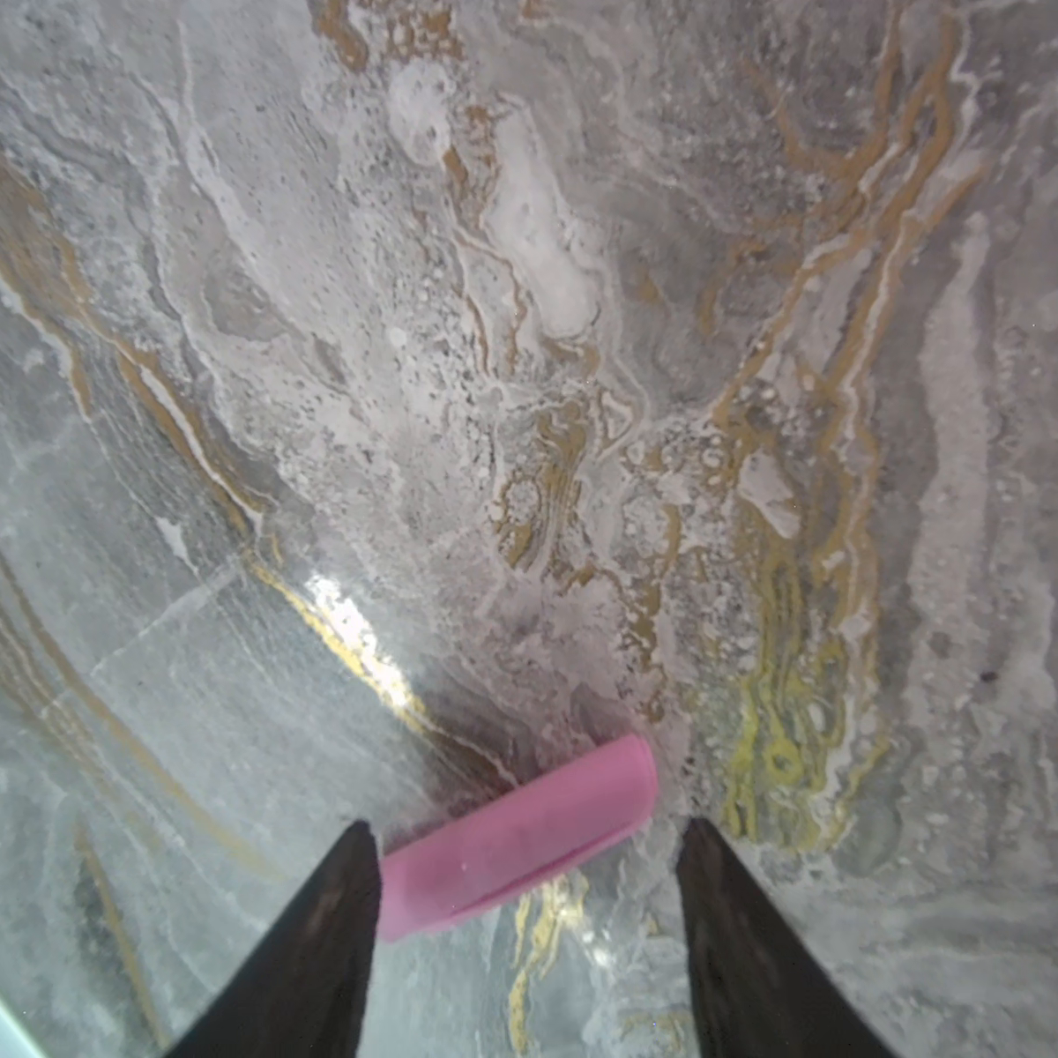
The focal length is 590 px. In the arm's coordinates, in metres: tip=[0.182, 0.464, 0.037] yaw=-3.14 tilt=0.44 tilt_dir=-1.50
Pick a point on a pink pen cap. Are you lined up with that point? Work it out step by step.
Pink pen cap: at (494, 853)
Spot straight below the gripper: (525, 818)
Gap right in the image: about -0.005 m
Gap up in the image: about -0.007 m
Image right, in the arm's axes = (cos(yaw), sin(yaw)) = (cos(-3.14), sin(-3.14)) = (-1.000, -0.002)
Image up, in the arm's axes = (-sin(yaw), cos(yaw)) = (0.002, -1.000)
Move = gap right * image right + gap up * image up = -0.005 * (-1.000, -0.002) + (-0.007) * (0.002, -1.000) = (0.005, 0.007) m
Goal = tip + move = (0.182, 0.464) + (0.005, 0.007) = (0.187, 0.471) m
Distance to move = sqrt(0.005^2 + 0.007^2) = 0.009 m
Lined up (within 0.02 m)? 0.009 < 0.02, so yes
